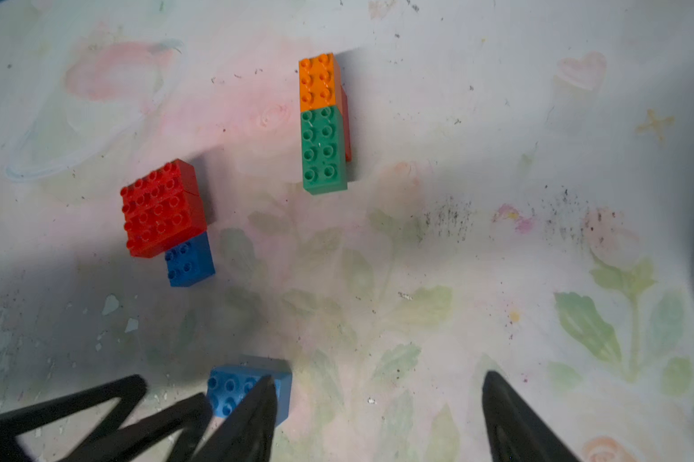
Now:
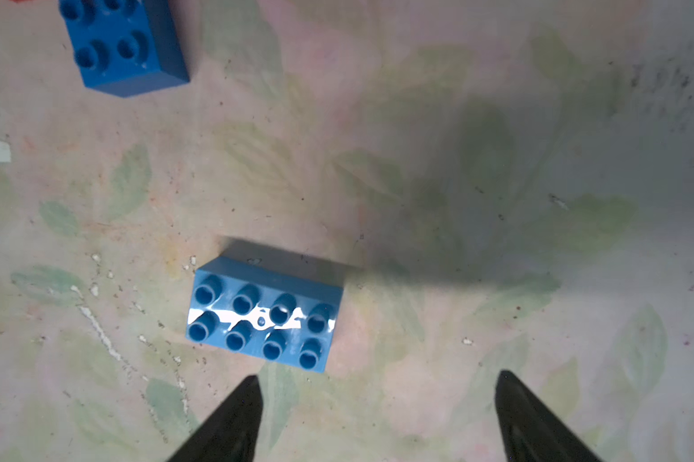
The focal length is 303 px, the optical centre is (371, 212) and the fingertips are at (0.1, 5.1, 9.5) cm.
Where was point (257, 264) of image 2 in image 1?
[245, 365]
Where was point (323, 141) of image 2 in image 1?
[275, 288]
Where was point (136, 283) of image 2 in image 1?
[185, 388]
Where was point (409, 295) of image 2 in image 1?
[330, 371]
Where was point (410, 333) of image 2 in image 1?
[334, 400]
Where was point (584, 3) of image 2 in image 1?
[389, 193]
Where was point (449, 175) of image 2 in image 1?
[340, 293]
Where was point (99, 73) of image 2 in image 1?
[176, 280]
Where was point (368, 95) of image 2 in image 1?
[295, 260]
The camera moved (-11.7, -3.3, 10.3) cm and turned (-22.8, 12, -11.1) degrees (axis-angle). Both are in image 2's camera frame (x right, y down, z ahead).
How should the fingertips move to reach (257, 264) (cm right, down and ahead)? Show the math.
Match in image 1: (245, 365)
Lens distortion: small
With the camera's turn undone = (245, 365) rotated by (22.8, -12, 11.1) degrees = (163, 210)
Disparity in x = 163 - 257 = -94 px
Pixels from centre = 163 - 371 = -208 px
Depth = (focal length × move right - pixels from centre × move ahead) / disparity = (303 × (-11.7) - (-208) × 10.3) / (-94) = (-3545.1 - (-2142.4)) / (-94) = -1402.7 / (-94) = 14.9 cm
Right of the camera ≈ -5.6 cm
Down from the camera ≈ 2.4 cm
From the fingertips = (right, down, depth) - fingertips = (-5.6, 2.4, 14.9) - (0.1, 5.1, 9.5) = (-5.7, -2.7, 5.4) cm
Is that point where the fingertips would close? no
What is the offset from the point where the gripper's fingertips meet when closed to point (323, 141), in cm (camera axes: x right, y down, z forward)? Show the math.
Match in image 1: (275, 288)
Lens distortion: small
With the camera's turn undone = (275, 288) rotated by (22.8, -12, 11.1) degrees = (198, 139)
Disparity in x = 198 - 323 = -125 px
Pixels from centre = 198 - 371 = -173 px
Depth = (focal length × move right - pixels from centre × move ahead) / disparity = (303 × (-11.7) - (-173) × 10.3) / (-125) = (-3545.1 - (-1781.9)) / (-125) = -1763.2 / (-125) = 14.1 cm
Right of the camera ≈ -2.3 cm
Down from the camera ≈ -3.1 cm
From the fingertips = (right, down, depth) - fingertips = (-2.3, -3.1, 14.1) - (0.1, 5.1, 9.5) = (-2.4, -8.2, 4.6) cm
Is that point where the fingertips would close? no
